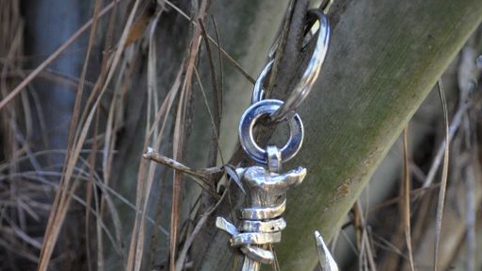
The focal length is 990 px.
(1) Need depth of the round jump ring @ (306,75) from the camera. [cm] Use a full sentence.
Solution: From the lens, the round jump ring @ (306,75) is about 16.7 cm away.
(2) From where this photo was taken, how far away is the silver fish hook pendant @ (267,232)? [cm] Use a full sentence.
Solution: The silver fish hook pendant @ (267,232) lies at roughly 17.5 cm from the camera.
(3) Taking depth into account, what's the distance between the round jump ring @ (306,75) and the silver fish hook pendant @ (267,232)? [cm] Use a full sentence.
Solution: Between the round jump ring @ (306,75) and the silver fish hook pendant @ (267,232), the distance is 2.9 cm.
